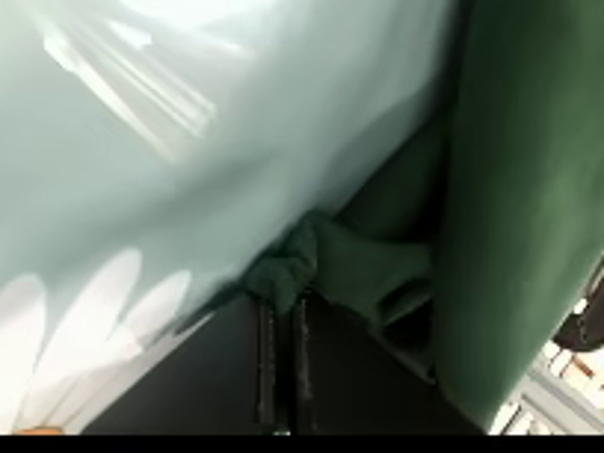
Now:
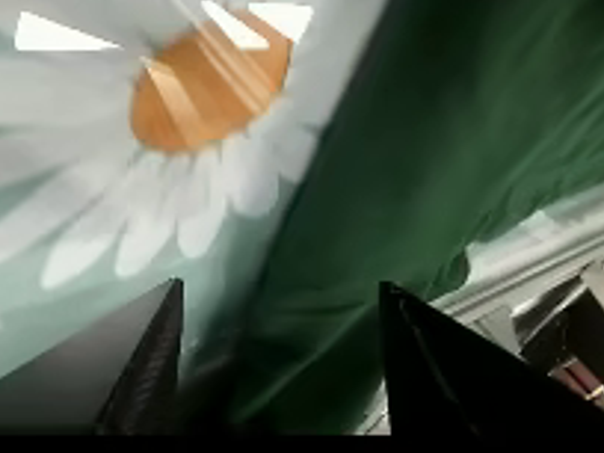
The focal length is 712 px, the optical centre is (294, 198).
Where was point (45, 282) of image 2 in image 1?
out of view
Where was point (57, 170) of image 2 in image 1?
out of view
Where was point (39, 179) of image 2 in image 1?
out of view
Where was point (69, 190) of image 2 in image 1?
out of view
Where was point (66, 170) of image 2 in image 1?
out of view
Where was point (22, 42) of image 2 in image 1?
out of view
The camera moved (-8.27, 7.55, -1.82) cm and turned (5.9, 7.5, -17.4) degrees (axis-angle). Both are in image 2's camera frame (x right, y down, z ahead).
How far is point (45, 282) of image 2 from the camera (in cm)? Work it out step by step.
Same point in image 1: out of view, so can't triangulate
Depth ~ 17.7 cm
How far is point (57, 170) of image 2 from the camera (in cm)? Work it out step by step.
Same point in image 1: out of view, so can't triangulate
Depth ~ 15.1 cm
